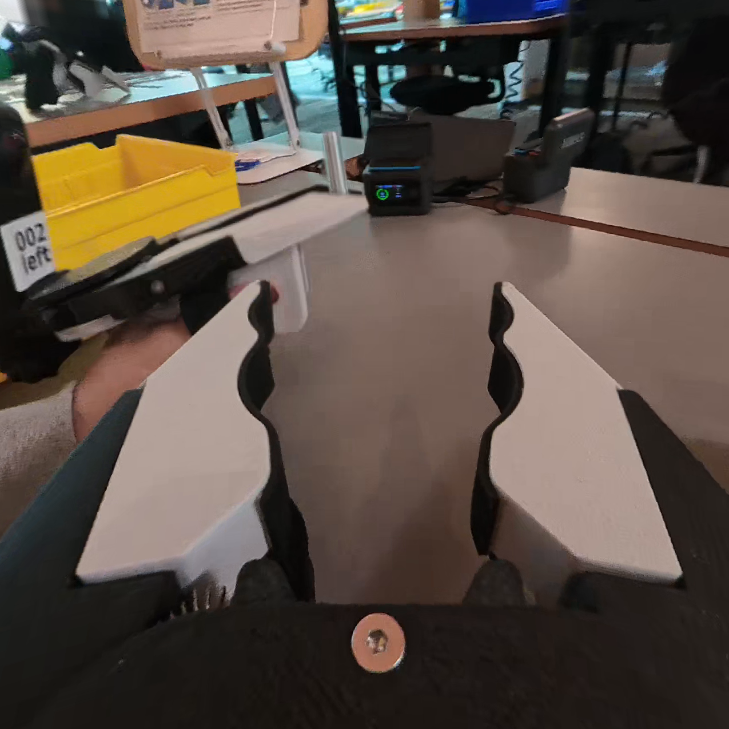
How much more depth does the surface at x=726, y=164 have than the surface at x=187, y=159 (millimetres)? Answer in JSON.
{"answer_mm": 1380}
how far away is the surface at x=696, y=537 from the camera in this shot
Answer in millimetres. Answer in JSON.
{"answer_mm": 65}
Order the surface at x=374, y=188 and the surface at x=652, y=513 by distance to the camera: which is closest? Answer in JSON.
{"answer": "surface at x=652, y=513"}
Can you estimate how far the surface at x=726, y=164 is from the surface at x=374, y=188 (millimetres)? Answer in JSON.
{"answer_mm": 2133}
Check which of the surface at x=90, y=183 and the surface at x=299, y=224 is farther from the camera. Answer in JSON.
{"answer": "surface at x=90, y=183"}
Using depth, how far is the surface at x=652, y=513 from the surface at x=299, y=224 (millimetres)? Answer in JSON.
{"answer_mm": 175}
